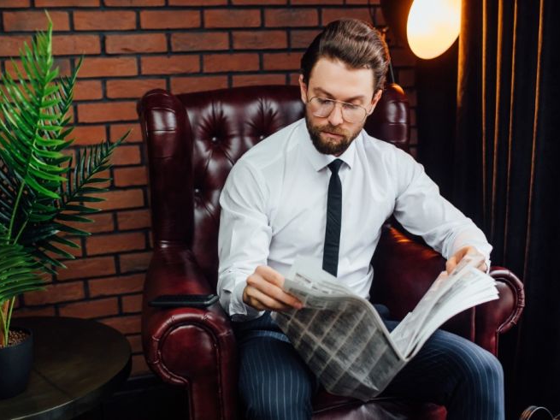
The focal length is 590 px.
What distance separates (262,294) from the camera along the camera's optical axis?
3.58 ft

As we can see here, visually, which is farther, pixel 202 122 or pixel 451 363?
pixel 202 122

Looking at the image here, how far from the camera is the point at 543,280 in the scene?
162cm

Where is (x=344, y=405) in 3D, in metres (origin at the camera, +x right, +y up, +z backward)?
(0.13, -0.40, -1.22)

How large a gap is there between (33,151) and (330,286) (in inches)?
24.9

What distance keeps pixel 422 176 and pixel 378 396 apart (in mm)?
655

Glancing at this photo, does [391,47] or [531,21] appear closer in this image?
[531,21]

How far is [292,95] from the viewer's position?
73.2 inches

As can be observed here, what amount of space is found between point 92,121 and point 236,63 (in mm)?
539

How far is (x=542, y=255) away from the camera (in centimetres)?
160

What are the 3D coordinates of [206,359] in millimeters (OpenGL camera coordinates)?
(-146, -298, -1186)

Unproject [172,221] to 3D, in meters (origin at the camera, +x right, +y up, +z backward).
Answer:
(-0.30, -0.03, -1.68)

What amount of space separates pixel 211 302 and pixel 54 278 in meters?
1.08

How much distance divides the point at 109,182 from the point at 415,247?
3.54 feet

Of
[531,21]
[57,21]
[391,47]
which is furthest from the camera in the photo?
[391,47]

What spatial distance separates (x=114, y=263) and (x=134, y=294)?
0.14 m

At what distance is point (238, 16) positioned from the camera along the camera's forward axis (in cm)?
210

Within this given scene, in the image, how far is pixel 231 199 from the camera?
1485mm

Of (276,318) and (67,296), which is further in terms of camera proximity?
(67,296)

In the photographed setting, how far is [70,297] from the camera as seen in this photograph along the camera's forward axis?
2.11m

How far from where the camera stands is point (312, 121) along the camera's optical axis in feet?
4.84

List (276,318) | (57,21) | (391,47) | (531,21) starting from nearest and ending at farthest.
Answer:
(276,318)
(531,21)
(57,21)
(391,47)

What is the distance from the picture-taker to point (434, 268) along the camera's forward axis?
1421 mm
